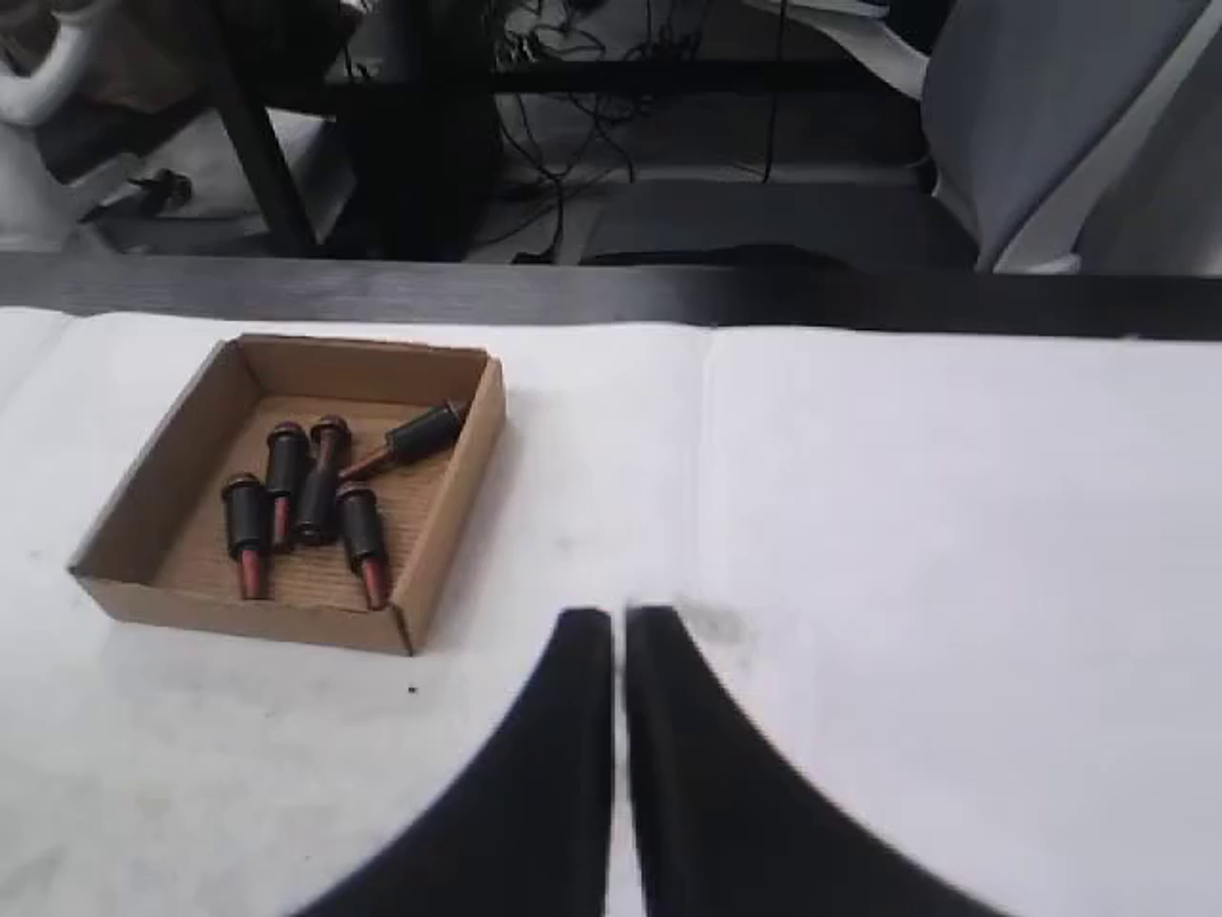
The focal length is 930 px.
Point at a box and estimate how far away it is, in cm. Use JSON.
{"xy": [251, 608], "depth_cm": 39.7}
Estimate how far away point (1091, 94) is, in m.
0.667
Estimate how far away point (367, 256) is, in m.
1.822
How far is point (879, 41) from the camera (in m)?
1.103
